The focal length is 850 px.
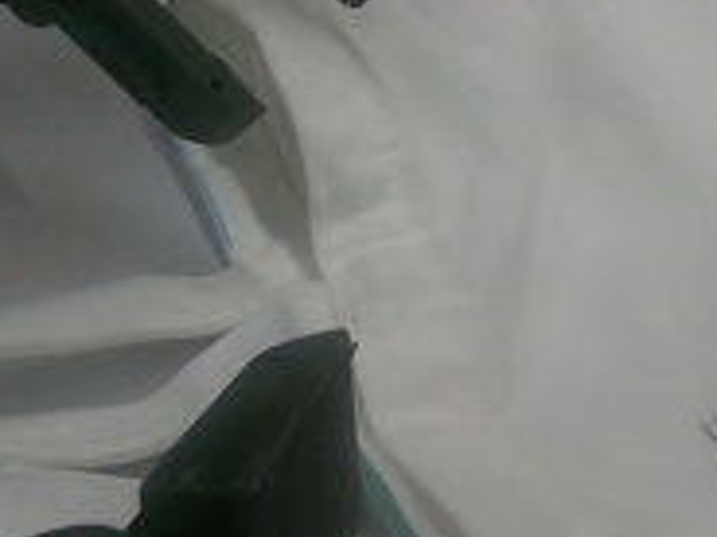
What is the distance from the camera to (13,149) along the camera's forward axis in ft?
0.947

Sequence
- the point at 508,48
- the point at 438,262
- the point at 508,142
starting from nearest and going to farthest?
the point at 438,262 < the point at 508,142 < the point at 508,48

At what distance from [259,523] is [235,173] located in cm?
19.2

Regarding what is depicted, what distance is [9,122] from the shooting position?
0.298m

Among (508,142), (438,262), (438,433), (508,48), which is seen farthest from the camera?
(508,48)

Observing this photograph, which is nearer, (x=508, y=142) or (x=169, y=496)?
(x=169, y=496)

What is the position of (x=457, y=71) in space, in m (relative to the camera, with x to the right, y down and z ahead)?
(0.031, -0.060, 0.264)

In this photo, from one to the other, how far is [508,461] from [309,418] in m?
0.095

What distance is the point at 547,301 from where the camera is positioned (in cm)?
21.2

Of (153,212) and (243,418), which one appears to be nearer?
(243,418)

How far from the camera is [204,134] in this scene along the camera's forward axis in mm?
208

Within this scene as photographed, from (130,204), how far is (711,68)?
191mm

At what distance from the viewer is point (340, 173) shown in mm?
218

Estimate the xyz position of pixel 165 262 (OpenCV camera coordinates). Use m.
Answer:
(-0.051, -0.001, 0.249)

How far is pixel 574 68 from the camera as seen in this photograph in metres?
0.275

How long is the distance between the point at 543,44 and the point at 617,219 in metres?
0.082

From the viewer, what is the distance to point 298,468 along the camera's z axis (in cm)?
8.2

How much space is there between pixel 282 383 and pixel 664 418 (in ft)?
0.414

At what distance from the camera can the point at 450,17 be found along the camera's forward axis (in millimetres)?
291

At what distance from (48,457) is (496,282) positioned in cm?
10.7

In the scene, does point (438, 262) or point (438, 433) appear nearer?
point (438, 433)

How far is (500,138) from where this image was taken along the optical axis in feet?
0.795

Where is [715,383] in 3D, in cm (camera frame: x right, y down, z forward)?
(8.5, 2.7, 19.1)
